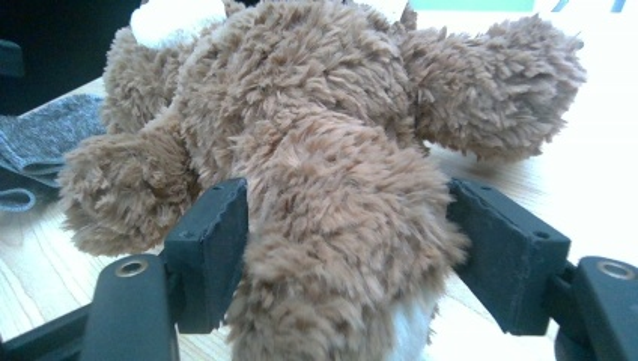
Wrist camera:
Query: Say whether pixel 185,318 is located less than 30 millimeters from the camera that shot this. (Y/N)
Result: N
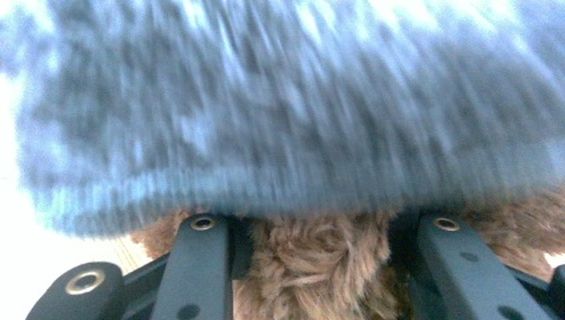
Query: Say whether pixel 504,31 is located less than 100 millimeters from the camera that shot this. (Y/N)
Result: Y
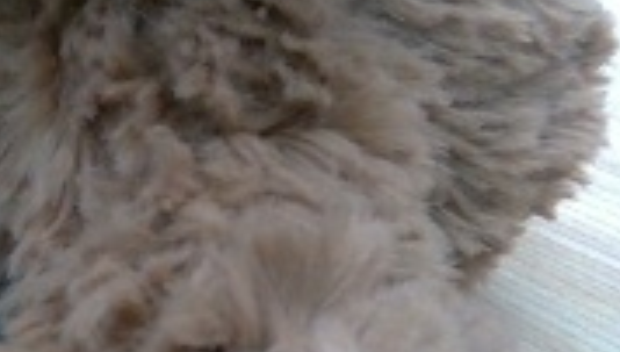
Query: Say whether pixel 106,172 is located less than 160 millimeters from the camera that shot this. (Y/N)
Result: Y
